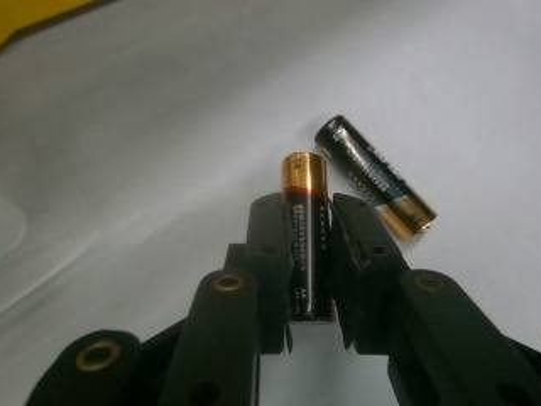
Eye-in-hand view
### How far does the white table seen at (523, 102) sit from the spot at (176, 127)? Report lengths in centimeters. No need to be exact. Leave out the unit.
16

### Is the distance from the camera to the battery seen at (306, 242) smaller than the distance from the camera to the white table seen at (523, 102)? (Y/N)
Y

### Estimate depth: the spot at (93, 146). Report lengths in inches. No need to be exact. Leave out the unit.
5

